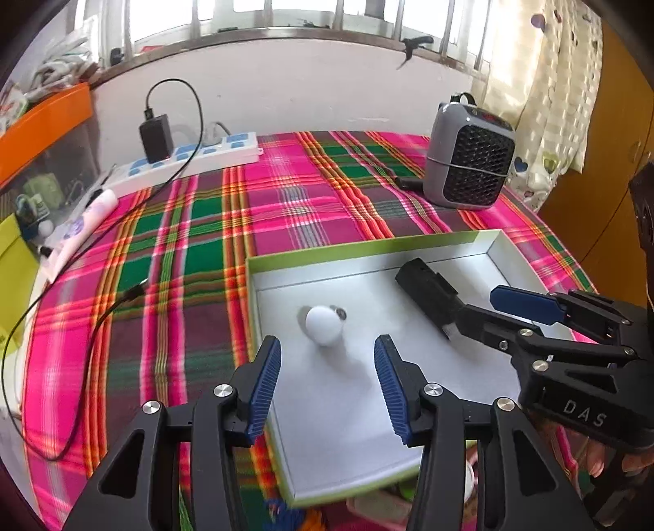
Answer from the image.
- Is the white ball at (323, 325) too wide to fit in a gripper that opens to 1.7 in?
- Nope
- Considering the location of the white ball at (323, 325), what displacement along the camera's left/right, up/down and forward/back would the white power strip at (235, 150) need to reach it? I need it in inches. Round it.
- 5 in to the right, 8 in down and 6 in back
